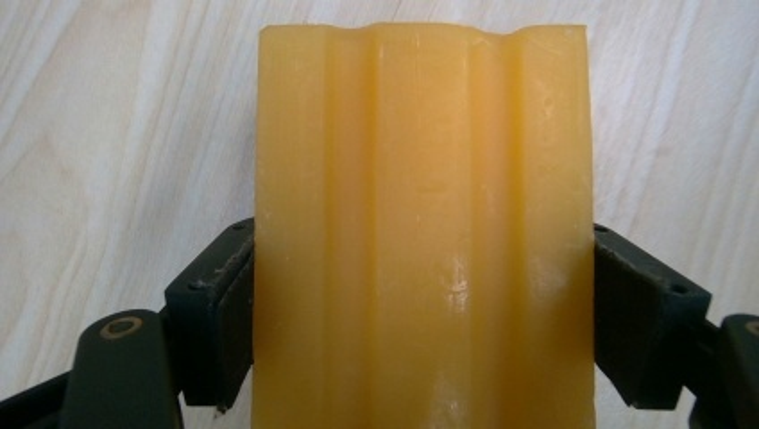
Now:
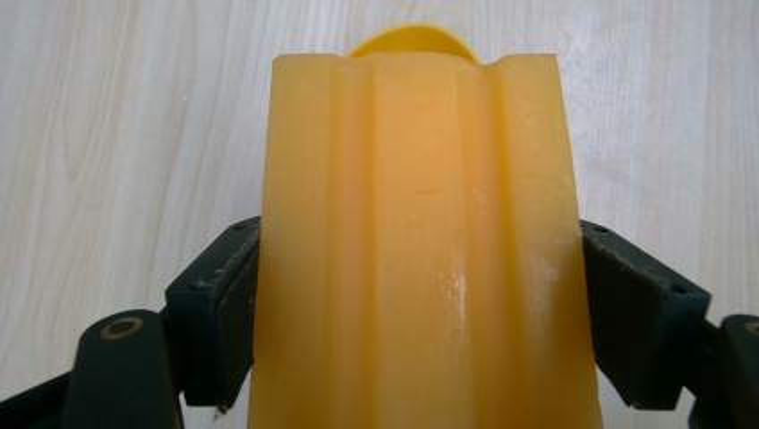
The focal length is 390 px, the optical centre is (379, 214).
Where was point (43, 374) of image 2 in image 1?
out of view
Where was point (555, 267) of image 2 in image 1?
moved
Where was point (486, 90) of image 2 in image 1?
moved
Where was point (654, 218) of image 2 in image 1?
out of view
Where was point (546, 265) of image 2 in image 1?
moved
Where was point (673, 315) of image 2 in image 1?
on the gripper
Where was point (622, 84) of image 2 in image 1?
out of view
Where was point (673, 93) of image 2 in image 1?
out of view
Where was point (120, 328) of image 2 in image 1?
on the gripper
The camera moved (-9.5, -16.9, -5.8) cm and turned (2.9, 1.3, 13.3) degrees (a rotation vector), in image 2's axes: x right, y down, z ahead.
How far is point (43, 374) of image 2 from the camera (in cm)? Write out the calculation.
Same point in image 1: out of view, so can't triangulate
Depth by eye ≈ 18.9 cm
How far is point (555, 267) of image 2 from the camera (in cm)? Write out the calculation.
Same point in image 1: it moved, so can't triangulate
Depth by eye ≈ 7.8 cm
